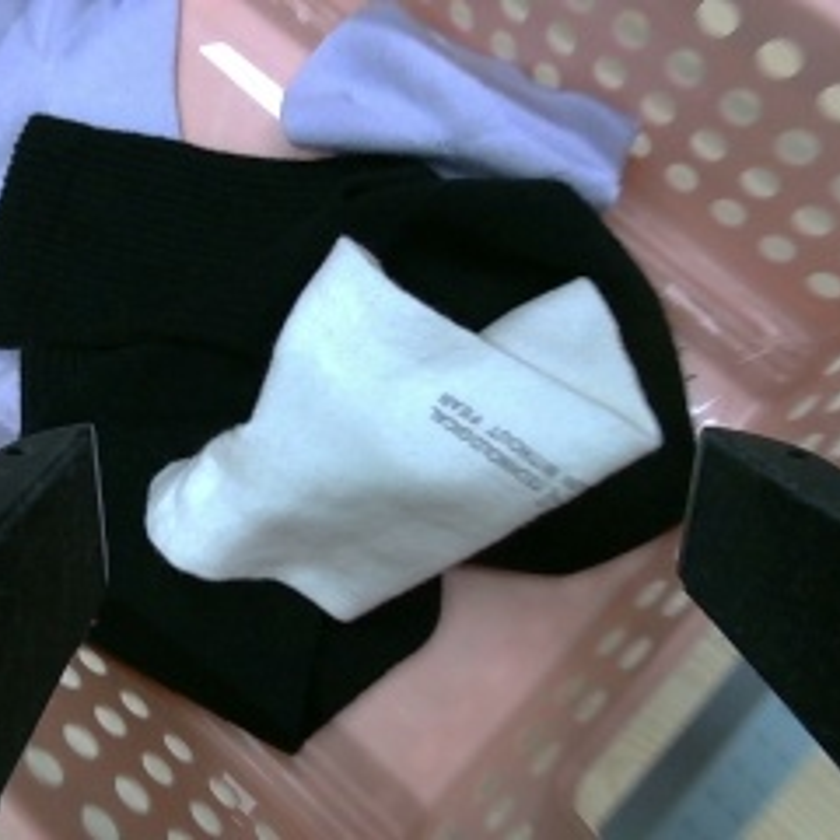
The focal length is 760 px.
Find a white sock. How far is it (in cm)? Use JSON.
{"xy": [428, 428], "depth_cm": 16.1}
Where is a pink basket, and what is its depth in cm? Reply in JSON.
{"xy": [838, 218], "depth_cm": 17.1}
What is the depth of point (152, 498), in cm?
17.6
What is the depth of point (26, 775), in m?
0.135
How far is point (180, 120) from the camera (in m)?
0.232
